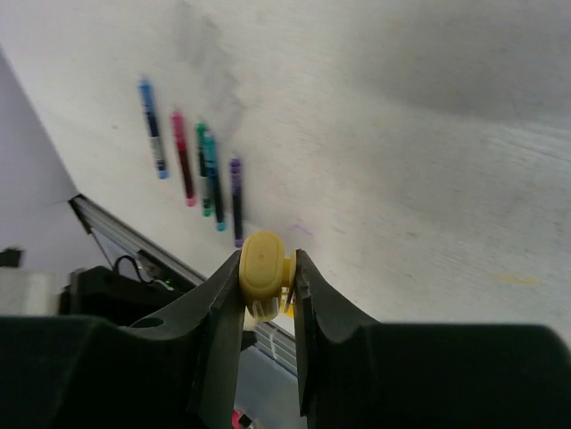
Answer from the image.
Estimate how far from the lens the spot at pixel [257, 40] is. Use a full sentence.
The picture puts the spot at pixel [257, 40] at a depth of 21.9 centimetres.
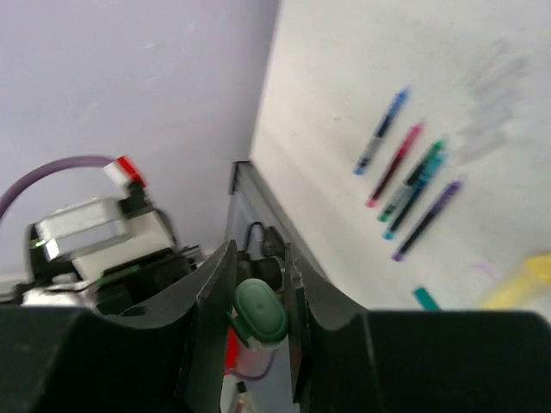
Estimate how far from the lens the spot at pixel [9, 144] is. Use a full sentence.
The picture puts the spot at pixel [9, 144] at a depth of 59.8 centimetres.
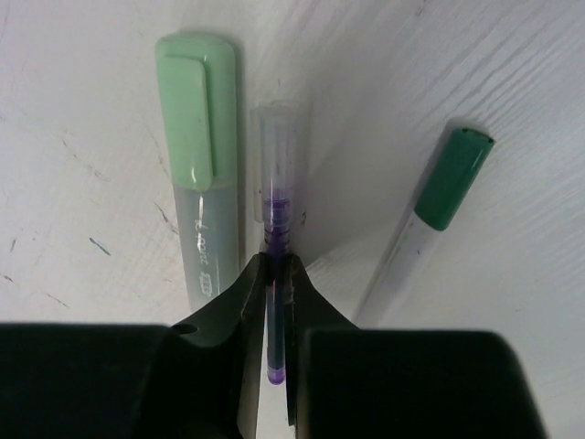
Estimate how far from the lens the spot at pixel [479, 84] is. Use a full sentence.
The picture puts the spot at pixel [479, 84] at a depth of 10.0 centimetres.
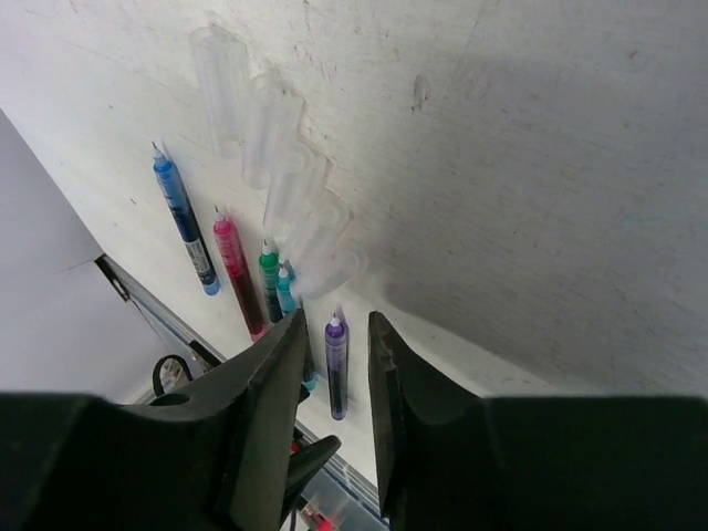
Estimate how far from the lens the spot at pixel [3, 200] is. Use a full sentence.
The picture puts the spot at pixel [3, 200] at a depth of 51.6 centimetres.
